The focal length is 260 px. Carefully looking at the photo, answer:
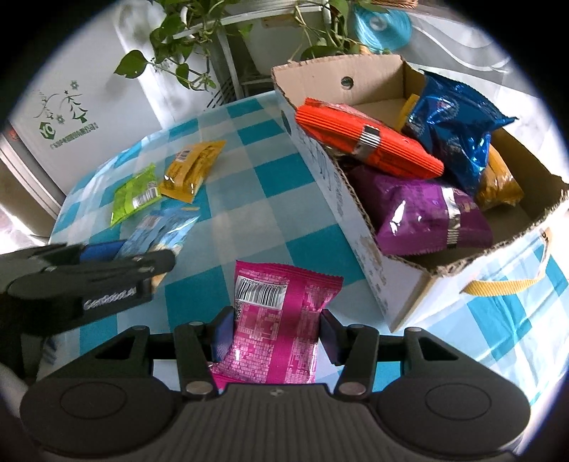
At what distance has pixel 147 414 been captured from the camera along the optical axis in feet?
0.138

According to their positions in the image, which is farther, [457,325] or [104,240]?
[104,240]

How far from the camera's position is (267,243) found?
0.221 metres

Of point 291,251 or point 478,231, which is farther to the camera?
point 291,251

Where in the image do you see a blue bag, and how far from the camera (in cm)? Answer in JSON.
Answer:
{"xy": [455, 124], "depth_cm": 14.1}

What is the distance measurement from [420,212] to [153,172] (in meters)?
0.302

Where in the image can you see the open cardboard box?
(359, 227)

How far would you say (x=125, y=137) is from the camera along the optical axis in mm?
430

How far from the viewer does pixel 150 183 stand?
0.928 feet

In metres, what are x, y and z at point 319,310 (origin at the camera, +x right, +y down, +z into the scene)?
(0.021, 0.033, 0.128)

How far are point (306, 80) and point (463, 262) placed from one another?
28.0cm

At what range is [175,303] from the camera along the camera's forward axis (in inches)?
8.01

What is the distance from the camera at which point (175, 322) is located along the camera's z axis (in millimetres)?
193

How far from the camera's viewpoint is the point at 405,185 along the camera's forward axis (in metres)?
0.139

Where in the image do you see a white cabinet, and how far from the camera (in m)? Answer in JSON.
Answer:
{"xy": [71, 117], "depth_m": 0.381}

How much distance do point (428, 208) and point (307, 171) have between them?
0.151 meters

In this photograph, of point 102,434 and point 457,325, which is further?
point 457,325

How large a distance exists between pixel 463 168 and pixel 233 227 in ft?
0.645

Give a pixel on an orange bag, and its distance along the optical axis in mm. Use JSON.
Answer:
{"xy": [366, 146], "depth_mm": 141}

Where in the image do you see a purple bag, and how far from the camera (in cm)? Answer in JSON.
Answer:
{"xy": [430, 217], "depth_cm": 13.4}

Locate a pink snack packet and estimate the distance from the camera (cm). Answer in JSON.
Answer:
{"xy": [281, 316], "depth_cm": 12.9}

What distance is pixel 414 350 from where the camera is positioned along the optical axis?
69 mm

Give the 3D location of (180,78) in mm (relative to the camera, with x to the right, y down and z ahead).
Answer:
(-191, -327, 423)
